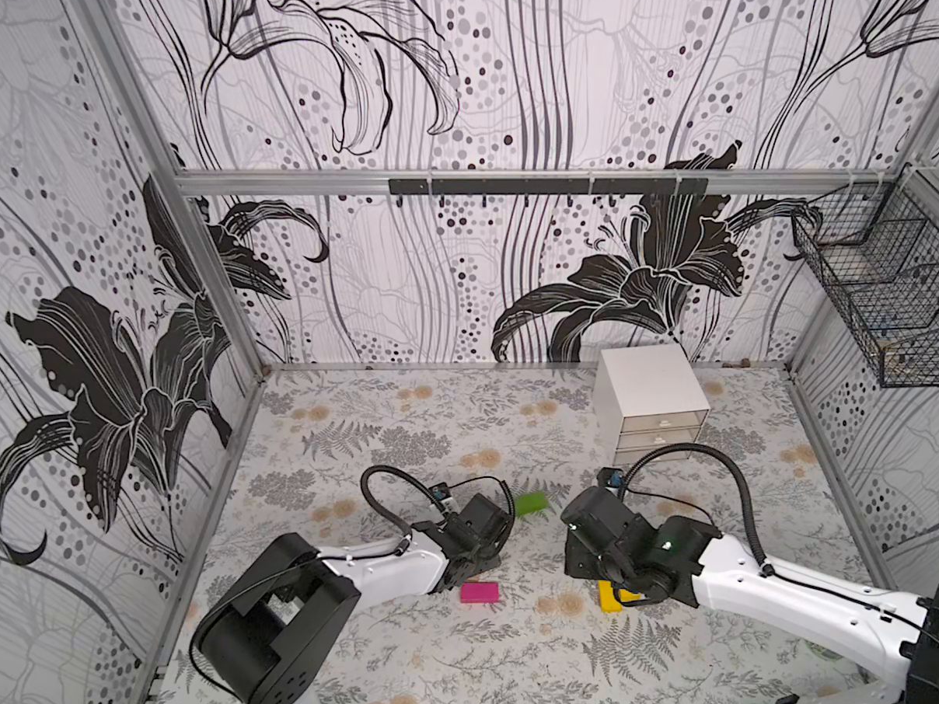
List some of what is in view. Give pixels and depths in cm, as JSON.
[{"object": "pink building block", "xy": [477, 592], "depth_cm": 90.9}, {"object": "black wire basket", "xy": [919, 285], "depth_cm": 90.6}]
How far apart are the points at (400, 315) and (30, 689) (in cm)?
81.4
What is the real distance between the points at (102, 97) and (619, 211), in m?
0.801
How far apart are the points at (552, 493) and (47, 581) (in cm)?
73.8
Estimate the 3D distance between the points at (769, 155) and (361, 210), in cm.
68.9
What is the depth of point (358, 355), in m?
1.254
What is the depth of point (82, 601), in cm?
77.2
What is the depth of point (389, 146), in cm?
90.9
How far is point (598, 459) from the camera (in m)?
1.087
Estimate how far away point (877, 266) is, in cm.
96.1
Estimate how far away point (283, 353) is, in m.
1.251
